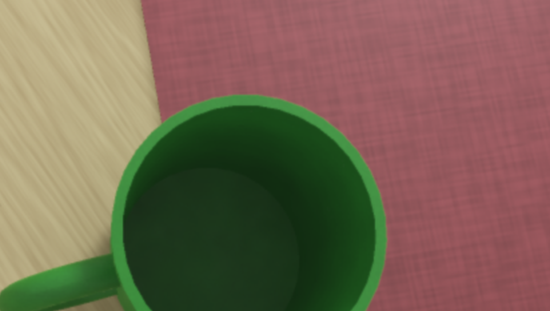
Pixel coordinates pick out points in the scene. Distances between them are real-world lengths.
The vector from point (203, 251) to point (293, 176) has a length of 5 centimeters.
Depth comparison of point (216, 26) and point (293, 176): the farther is point (216, 26).
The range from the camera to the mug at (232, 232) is 32 centimeters.
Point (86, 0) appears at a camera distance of 33 centimeters.
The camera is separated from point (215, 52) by 34 centimeters.
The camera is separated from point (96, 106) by 32 centimeters.
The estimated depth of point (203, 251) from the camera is 32 centimeters.
